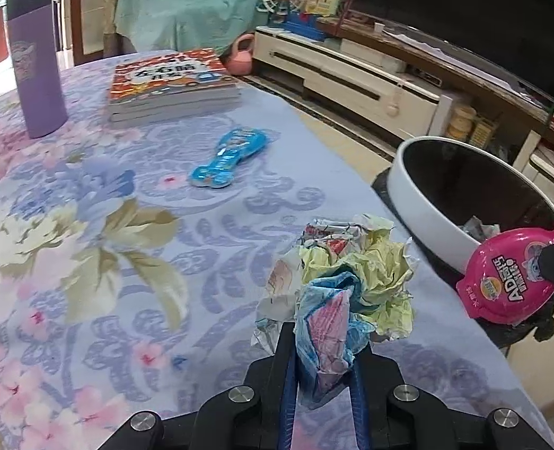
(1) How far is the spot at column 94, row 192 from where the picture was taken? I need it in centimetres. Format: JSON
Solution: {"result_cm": 27.3}
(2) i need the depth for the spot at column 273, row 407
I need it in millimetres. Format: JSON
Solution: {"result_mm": 73}
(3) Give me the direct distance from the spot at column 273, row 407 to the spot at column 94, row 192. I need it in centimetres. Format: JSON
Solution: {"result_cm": 26.9}
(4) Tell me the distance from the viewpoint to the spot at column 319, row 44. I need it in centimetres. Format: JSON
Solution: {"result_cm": 147.8}
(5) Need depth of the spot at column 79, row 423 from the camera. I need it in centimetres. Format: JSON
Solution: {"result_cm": 13.8}
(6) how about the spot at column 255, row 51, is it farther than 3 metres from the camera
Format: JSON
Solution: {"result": false}
